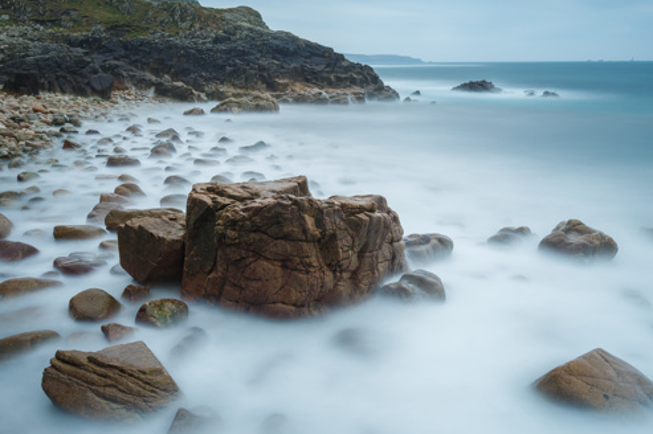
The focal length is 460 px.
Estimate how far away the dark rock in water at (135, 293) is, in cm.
368.9
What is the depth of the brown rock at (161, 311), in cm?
343.8
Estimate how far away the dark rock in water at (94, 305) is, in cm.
344.9
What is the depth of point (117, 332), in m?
3.217
